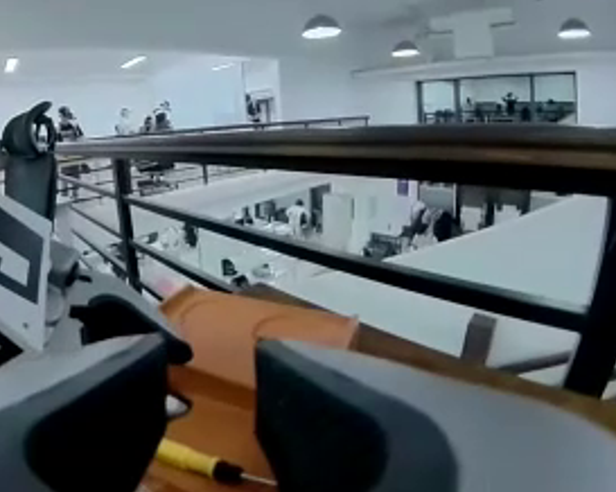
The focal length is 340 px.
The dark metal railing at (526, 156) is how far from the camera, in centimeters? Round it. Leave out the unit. 36
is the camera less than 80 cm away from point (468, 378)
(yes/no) Yes
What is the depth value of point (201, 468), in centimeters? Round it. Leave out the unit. 27
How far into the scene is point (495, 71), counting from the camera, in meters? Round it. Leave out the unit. 4.95
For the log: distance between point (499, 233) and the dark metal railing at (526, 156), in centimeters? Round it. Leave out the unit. 174
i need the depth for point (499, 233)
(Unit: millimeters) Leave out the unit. 1892
